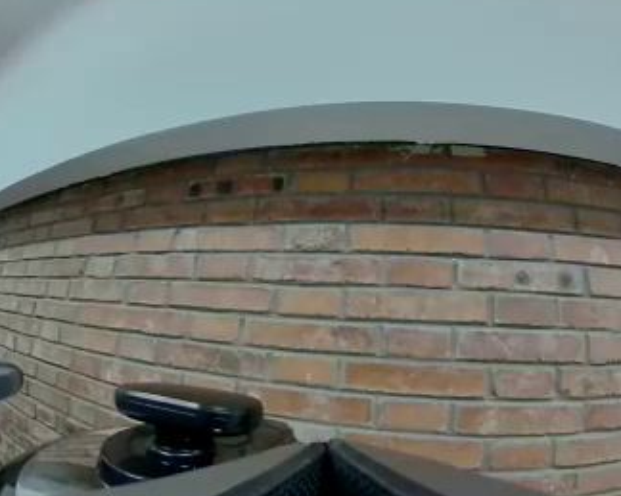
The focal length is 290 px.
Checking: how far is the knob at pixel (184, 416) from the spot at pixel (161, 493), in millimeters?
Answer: Around 88 millimeters.
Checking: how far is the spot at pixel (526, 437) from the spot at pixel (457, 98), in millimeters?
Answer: Around 525 millimeters.
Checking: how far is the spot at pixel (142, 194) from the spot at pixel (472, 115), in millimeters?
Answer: Around 698 millimeters.
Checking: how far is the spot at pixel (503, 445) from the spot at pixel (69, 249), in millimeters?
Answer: Around 1069 millimeters.
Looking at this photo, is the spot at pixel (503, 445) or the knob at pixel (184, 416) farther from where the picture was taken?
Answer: The spot at pixel (503, 445).
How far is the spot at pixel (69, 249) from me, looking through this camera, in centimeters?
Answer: Around 68.6 centimeters.
